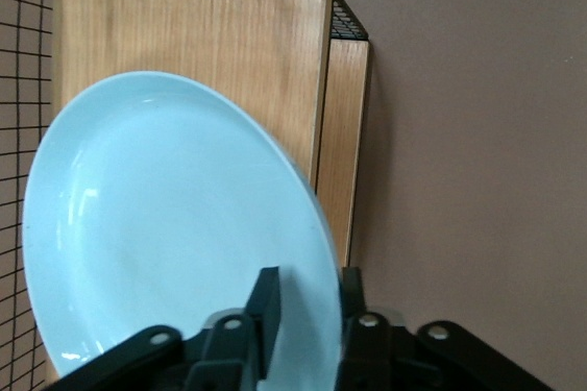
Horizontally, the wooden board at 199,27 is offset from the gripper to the left.
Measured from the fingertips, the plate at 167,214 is 8 centimetres away.
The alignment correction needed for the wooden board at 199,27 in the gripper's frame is 6 centimetres left and 11 centimetres up.
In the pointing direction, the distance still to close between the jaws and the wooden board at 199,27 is 5 centimetres.
